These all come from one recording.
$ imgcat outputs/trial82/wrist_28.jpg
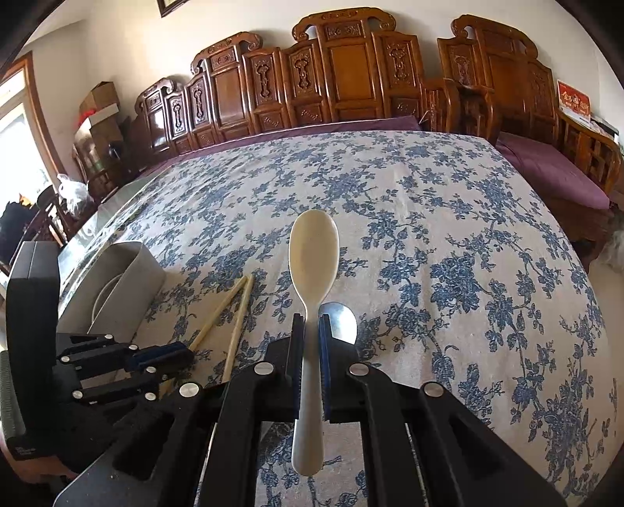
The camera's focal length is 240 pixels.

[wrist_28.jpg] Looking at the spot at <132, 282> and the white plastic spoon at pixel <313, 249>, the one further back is the spot at <132, 282>.
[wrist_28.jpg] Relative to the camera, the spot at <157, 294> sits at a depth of 24.9 centimeters.
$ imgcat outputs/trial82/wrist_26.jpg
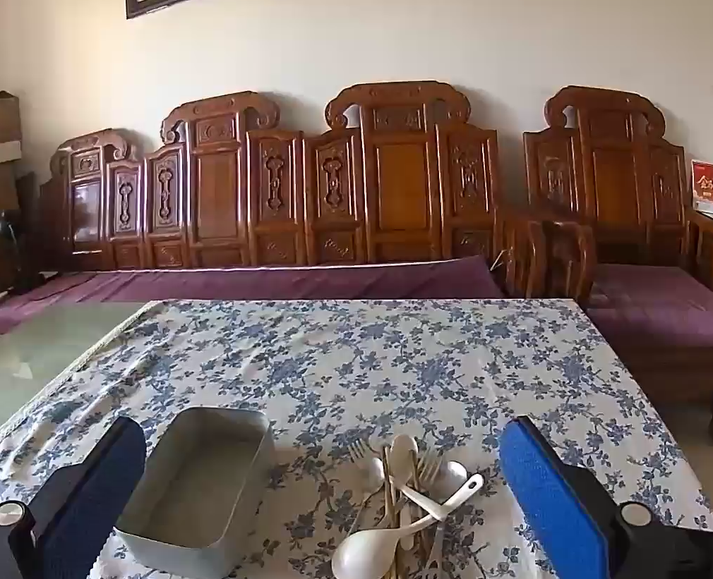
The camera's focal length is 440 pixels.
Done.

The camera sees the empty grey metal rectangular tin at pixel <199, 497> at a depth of 42.3 centimeters.
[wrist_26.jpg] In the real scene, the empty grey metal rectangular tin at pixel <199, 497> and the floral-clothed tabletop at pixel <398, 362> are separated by 37.2 centimeters, point to point.
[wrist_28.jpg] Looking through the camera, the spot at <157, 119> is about 129.0 centimeters away.
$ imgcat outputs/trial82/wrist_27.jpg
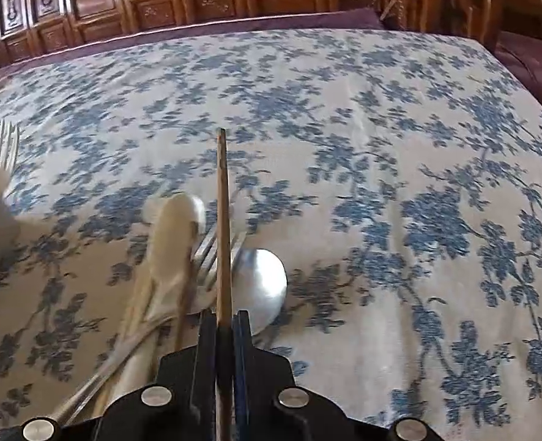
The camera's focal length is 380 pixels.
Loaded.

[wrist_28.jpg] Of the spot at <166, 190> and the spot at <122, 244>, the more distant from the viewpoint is the spot at <166, 190>.
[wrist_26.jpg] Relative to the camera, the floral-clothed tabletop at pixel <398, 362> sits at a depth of 68.5 centimeters.
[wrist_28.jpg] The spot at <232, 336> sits 19.2 centimeters from the camera.
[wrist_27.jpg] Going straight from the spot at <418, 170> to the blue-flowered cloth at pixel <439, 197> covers 3.3 centimeters.
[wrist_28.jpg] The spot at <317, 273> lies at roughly 14.4 centimeters from the camera.
